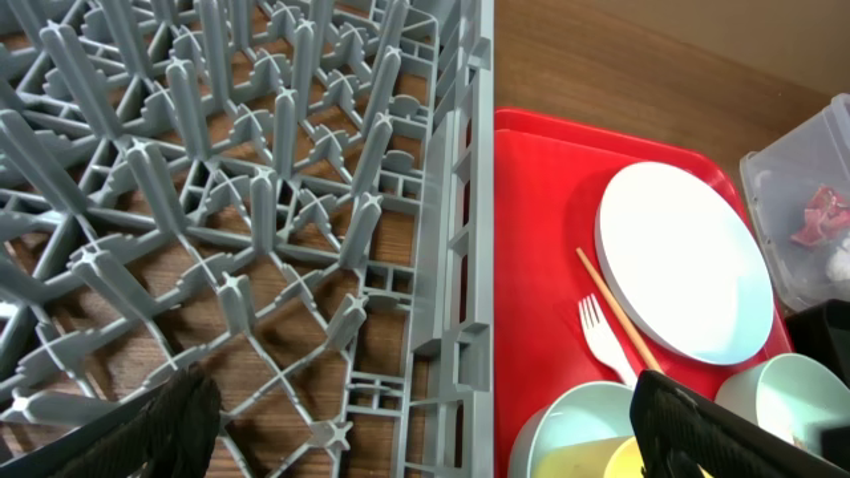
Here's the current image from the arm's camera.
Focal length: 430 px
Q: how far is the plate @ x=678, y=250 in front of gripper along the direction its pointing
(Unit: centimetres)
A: 27.4 cm more.
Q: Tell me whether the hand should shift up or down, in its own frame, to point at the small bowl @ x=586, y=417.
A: It's down.
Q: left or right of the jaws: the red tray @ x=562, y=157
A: Hmm, right.
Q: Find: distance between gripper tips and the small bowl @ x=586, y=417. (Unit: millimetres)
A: I'd put it at 230 mm.
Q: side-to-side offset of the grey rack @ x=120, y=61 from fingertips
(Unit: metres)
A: It comes to 0.205 m left.
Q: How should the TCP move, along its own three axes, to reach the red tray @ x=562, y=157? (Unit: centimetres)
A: Go 12.5 cm right, 3.3 cm down and 31.6 cm forward.
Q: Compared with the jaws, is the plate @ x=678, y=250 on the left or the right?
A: The plate @ x=678, y=250? right.
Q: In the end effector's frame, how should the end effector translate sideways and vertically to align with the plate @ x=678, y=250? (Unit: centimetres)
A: To line the gripper up with the plate @ x=678, y=250 in its own frame, it should move 22.8 cm right and 10.6 cm down.
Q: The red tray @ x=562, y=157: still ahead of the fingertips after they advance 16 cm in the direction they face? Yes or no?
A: yes
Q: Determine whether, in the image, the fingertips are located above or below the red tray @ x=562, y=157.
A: In the image, the fingertips are below the red tray @ x=562, y=157.
